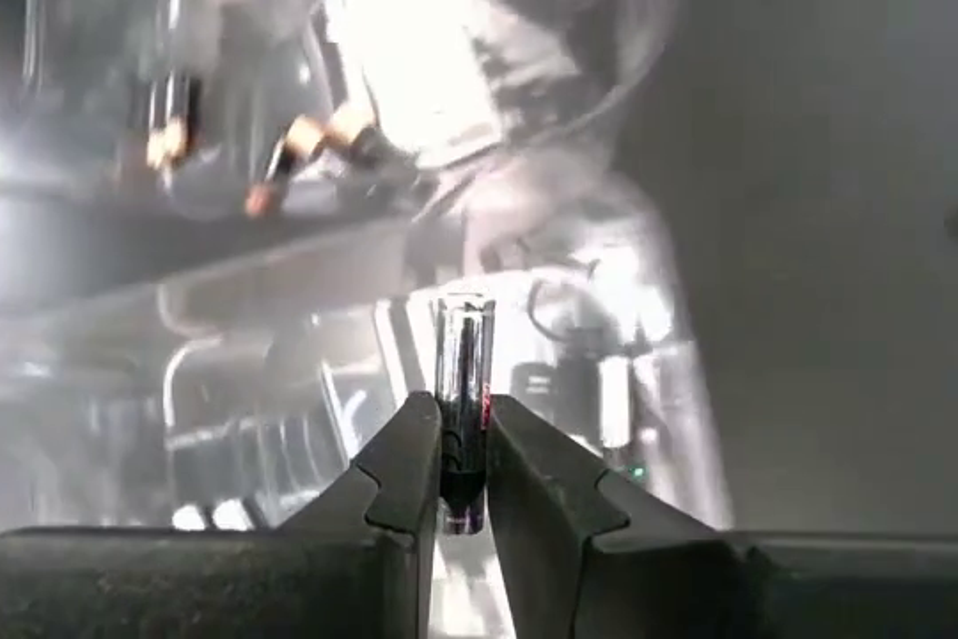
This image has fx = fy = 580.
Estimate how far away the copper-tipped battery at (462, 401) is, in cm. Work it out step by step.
Real size ~ 4.2 cm
Opposite edges: (459, 533), (466, 294)
Apparent size = sqrt((466 - 459)**2 + (533 - 294)**2) = 239 px
Distance = focal length * real size / apparent size = 580 * 4.2 / 239 = 10.2 cm
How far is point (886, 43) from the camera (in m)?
0.20
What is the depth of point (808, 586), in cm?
3.5
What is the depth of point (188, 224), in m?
0.30
